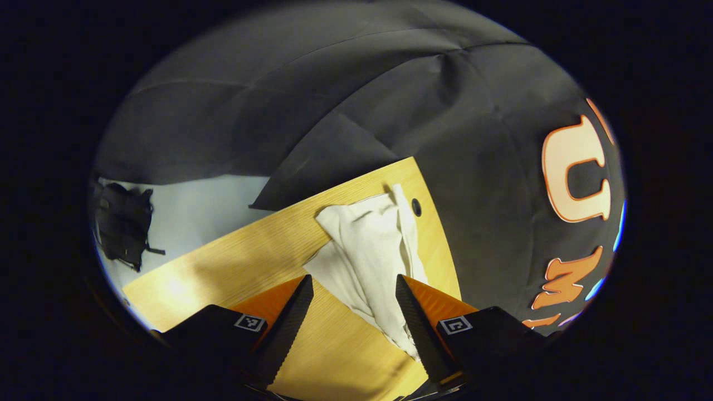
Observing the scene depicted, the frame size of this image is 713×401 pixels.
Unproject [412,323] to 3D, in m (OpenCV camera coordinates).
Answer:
(0.036, 0.086, 0.085)

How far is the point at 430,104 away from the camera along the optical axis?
1.286ft

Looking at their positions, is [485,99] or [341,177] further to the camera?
[341,177]

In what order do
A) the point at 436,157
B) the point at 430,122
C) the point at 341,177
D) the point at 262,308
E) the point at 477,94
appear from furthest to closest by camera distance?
the point at 341,177 > the point at 436,157 > the point at 430,122 > the point at 477,94 > the point at 262,308

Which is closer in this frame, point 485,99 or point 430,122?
point 485,99

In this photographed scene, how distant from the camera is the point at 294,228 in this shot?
236 mm

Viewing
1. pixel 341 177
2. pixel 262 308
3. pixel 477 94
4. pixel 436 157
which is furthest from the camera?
pixel 341 177

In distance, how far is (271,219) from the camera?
8.46 inches

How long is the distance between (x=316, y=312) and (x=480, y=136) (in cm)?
62.1

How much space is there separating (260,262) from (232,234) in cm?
5.2

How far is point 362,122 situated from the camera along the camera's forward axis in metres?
0.48

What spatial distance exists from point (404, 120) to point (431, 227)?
40.9 cm

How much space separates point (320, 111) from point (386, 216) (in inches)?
14.49

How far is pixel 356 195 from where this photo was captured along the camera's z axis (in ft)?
1.14

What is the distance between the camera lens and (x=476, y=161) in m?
0.45

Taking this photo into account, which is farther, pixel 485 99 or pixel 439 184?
pixel 439 184

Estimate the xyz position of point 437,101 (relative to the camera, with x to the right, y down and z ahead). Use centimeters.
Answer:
(22.4, -32.1, 37.5)

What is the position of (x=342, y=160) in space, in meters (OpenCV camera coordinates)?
(-0.046, -0.178, 0.608)

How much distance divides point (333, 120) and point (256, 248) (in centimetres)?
43.5

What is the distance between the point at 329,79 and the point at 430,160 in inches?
17.42

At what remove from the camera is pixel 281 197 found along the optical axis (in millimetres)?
777

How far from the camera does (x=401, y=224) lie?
15.06 inches

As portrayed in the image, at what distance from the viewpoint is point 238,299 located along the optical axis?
5.84 inches
